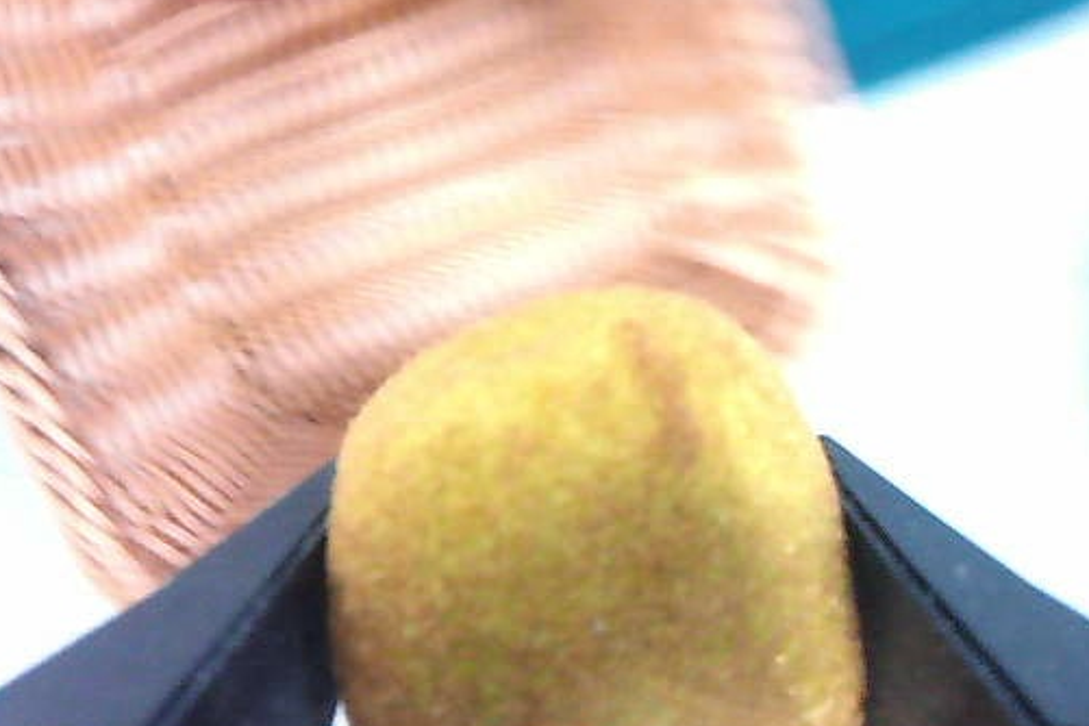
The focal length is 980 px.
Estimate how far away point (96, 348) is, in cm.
23.4
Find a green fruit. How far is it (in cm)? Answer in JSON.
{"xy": [587, 540], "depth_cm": 8.7}
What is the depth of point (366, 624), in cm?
9.0
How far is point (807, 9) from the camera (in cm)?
28.3
